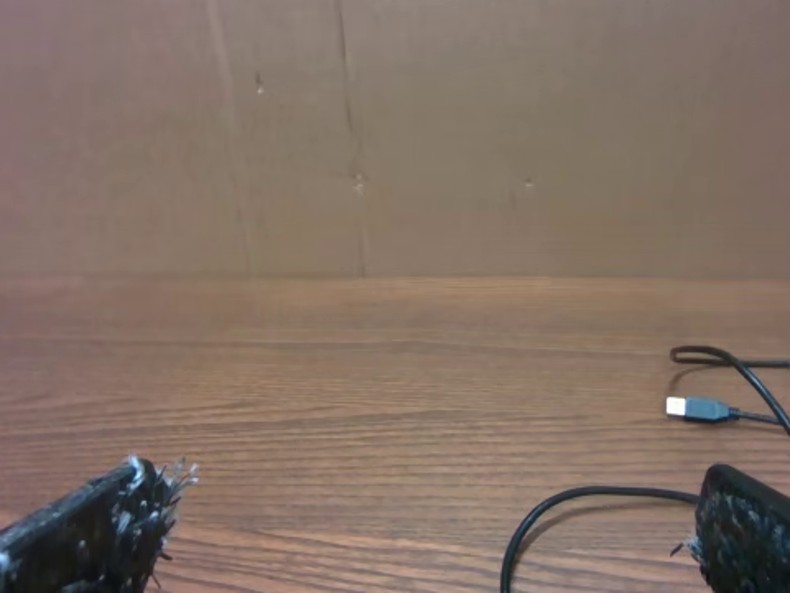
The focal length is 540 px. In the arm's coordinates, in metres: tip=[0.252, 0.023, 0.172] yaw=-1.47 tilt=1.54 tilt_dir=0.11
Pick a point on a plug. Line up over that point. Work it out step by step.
Plug: pixel (695, 406)
Spot straight below the gripper: below the image
Error right in the image ≈ 0.174 m
Error up in the image ≈ 0.242 m
Image right, in the arm's axes = (cos(yaw), sin(yaw)) = (cos(-1.47), sin(-1.47)) = (0.101, -0.995)
Image up, in the arm's axes = (-sin(yaw), cos(yaw)) = (0.995, 0.101)
Move = error right × image right + error up × image up = 0.174 × (0.101, -0.995) + 0.242 × (0.995, 0.101) = (0.258, -0.149) m
New position = tip + move = (0.252, 0.023) + (0.258, -0.149) = (0.510, -0.126) m
Distance to move = √(0.258² + (-0.149)²) = 0.298 m
Lined up to begin with (within 0.02 m)? 0.298 ≥ 0.02, so no
